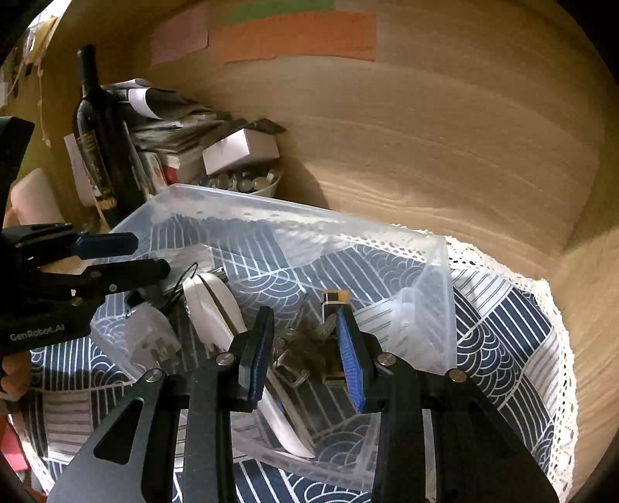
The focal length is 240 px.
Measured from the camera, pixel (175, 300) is 18 centimeters away.
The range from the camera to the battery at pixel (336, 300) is 19 centimeters.
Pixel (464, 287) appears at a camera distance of 21 centimeters.
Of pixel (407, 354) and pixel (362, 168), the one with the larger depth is pixel (362, 168).
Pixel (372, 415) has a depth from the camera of 13 centimeters.
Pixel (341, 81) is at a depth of 21 centimeters.
